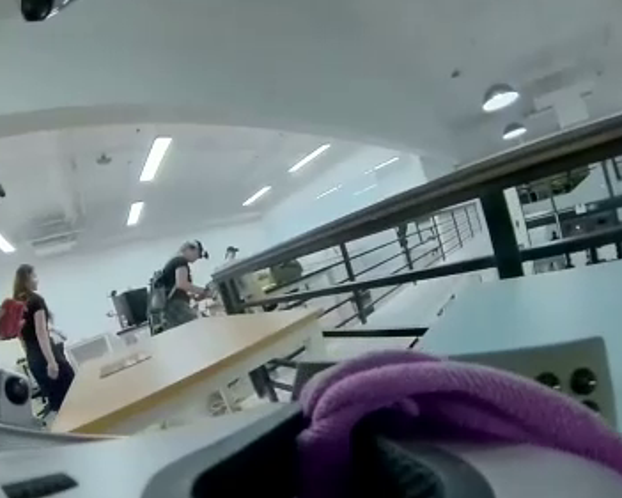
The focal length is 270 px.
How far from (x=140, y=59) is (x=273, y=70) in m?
1.085

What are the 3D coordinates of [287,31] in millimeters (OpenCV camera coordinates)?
(-233, -2065, 2180)

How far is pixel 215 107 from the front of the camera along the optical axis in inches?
67.26

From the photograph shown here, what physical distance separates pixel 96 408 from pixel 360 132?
3.109m

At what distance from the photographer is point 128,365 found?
31.31 inches

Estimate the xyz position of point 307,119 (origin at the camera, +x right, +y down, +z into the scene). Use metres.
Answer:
(-0.038, -1.175, 2.324)

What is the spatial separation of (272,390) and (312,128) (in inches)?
88.99

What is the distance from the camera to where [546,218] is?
4968 millimetres

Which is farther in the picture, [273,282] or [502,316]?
[273,282]

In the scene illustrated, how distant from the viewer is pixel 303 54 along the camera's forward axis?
230.2 cm

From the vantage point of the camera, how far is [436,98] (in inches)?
146.13

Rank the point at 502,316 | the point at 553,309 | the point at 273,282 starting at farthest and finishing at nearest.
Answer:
the point at 273,282 → the point at 502,316 → the point at 553,309

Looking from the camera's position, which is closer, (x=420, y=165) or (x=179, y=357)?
(x=179, y=357)

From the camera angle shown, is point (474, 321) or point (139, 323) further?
point (139, 323)

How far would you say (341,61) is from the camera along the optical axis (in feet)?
8.674

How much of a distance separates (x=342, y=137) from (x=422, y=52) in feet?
5.331

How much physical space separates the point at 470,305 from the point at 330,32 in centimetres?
321.5

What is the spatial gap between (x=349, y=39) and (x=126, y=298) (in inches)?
158.90

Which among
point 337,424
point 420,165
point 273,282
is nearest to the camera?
point 337,424

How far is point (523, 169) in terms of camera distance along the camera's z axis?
0.459 metres

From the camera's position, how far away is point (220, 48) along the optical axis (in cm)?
173.8

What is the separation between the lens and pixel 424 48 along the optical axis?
2.762 meters

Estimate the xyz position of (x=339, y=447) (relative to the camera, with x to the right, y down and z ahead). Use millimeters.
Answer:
(9, 68, 77)
